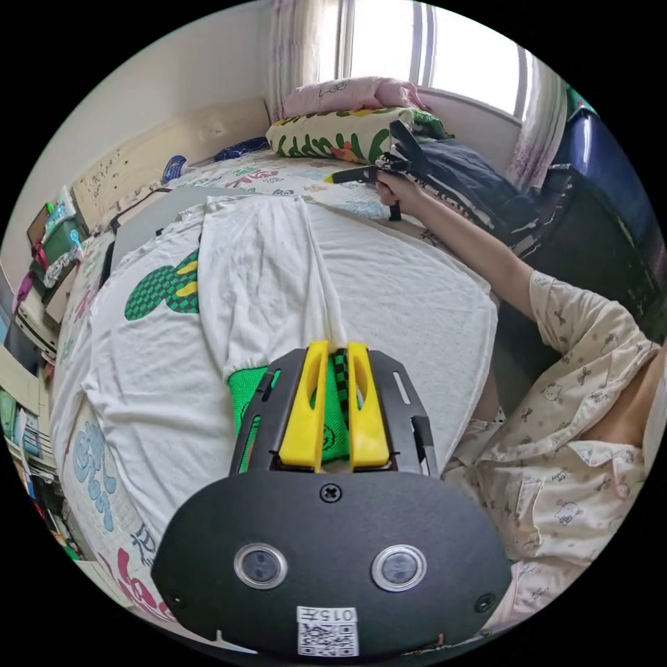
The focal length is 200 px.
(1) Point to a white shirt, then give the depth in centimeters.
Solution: (388, 292), 29.3 cm
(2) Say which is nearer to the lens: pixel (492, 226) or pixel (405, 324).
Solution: Pixel (405, 324) is nearer.
